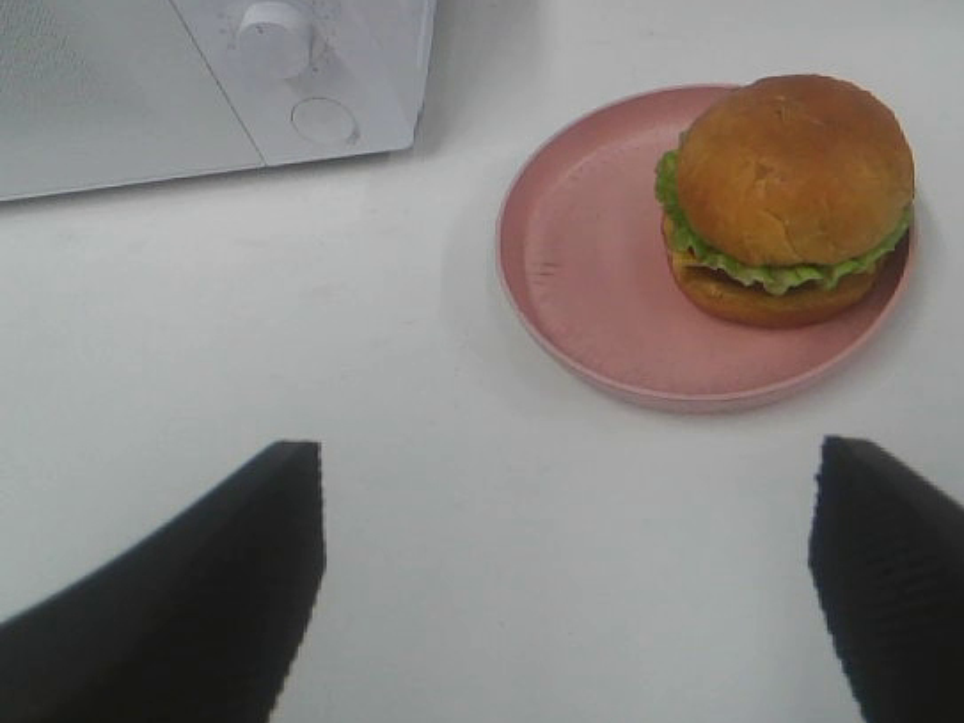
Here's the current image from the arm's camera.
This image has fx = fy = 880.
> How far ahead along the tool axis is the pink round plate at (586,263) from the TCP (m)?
About 0.337 meters.
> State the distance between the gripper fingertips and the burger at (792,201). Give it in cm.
About 26.4 centimeters.
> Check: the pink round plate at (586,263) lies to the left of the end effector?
No.
